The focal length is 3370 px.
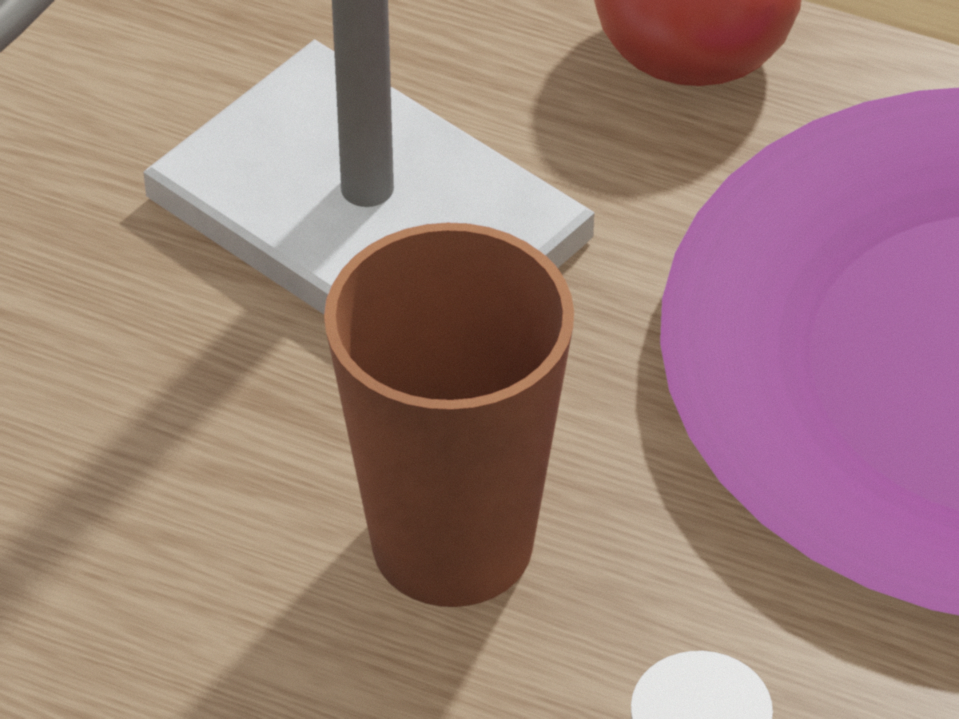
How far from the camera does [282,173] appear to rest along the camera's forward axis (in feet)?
3.445

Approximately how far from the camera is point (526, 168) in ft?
3.517

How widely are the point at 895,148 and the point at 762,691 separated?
0.227 meters

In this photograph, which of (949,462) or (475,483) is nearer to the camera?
(475,483)

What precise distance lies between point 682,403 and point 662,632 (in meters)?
0.074

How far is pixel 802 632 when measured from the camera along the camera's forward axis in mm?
953

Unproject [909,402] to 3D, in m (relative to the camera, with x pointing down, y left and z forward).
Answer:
(0.013, -0.128, 1.003)

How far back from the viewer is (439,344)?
947 mm

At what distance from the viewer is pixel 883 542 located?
0.958 metres

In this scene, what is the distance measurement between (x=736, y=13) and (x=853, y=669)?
225mm

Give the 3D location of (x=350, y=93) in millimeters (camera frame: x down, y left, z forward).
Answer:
(-79, 38, 1004)

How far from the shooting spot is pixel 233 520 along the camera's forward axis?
0.979 m

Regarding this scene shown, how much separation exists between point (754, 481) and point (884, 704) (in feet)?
0.253

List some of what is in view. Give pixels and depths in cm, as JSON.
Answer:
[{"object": "cup", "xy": [459, 454], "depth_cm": 89.5}]

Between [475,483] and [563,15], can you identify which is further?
[563,15]

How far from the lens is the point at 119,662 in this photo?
3.105 ft

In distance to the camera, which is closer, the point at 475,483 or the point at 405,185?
the point at 475,483

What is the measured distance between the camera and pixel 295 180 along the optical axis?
41.25 inches
